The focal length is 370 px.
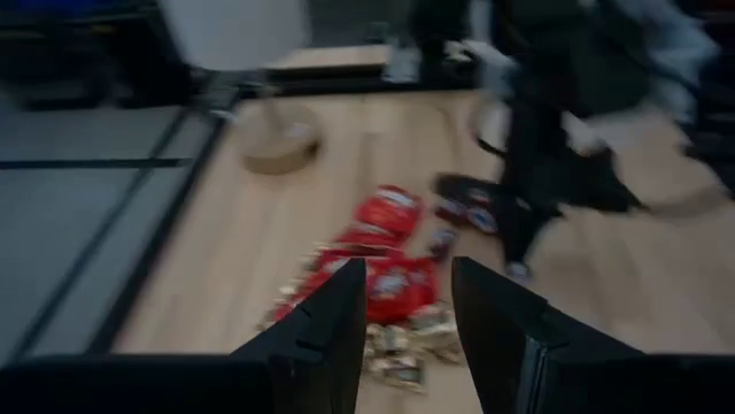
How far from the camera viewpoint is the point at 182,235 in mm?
502

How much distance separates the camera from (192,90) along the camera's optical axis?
2.321 meters

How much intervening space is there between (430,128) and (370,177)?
14.5cm

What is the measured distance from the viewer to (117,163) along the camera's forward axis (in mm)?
2000

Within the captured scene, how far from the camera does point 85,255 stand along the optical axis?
5.201 ft

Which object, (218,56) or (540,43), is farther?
(218,56)

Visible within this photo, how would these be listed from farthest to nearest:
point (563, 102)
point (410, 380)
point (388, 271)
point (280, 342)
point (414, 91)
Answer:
point (414, 91) > point (388, 271) > point (410, 380) > point (563, 102) > point (280, 342)

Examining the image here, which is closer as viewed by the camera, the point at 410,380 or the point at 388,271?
the point at 410,380

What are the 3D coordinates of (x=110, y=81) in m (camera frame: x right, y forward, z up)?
(-1.625, 2.307, 0.810)

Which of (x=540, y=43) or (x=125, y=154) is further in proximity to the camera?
(x=125, y=154)

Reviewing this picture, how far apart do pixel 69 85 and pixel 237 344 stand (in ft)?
9.164

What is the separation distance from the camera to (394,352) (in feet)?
1.187

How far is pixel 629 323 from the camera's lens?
0.372m

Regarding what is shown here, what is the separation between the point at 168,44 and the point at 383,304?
7.641ft

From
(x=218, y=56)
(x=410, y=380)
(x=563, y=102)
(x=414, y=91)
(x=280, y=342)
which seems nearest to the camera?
(x=280, y=342)

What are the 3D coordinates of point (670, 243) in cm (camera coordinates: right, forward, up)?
(35.0, 42.9, -3.8)

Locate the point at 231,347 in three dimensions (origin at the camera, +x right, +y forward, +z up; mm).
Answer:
(-147, 392, -146)

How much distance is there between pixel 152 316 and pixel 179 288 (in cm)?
4.2

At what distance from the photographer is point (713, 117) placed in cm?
65.7

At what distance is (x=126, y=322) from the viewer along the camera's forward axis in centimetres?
42.2

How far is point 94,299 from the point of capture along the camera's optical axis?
4.710 ft

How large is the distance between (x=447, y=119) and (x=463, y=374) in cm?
40.9

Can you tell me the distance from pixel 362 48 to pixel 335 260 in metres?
0.560
